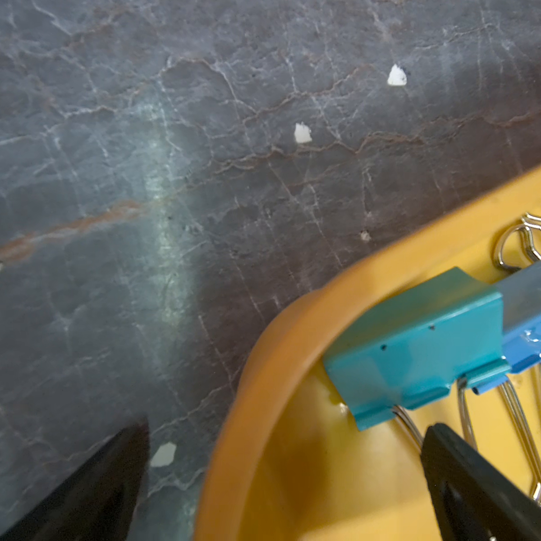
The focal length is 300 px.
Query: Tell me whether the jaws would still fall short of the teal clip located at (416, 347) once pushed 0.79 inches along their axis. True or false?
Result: false
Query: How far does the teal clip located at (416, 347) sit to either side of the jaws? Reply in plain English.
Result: Looks like 1.6 inches to the right.
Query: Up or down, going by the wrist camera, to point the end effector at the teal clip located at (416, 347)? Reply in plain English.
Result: Up, toward the teal clip located at (416, 347).
